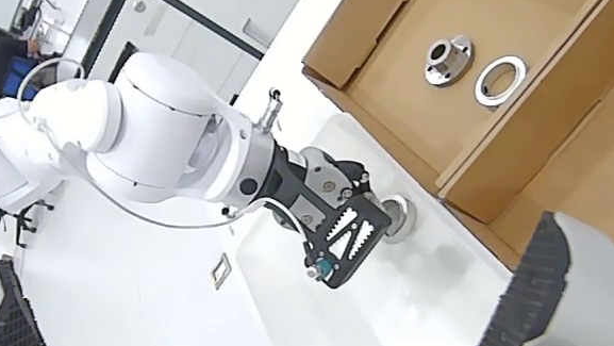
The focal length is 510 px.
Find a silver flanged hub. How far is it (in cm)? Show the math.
Pixel: (446, 62)
Endpoints: (426, 80), (467, 38)
Size in pixels = √((467 - 426)² + (80 - 38)²) = 59 px
Physical size ≈ 5.8 cm
Depth = focal length × physical size / size in pixels = 510 × 5.8 / 59 = 50.1 cm
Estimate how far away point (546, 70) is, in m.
0.365
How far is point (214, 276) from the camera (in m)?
2.237
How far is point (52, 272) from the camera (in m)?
4.515
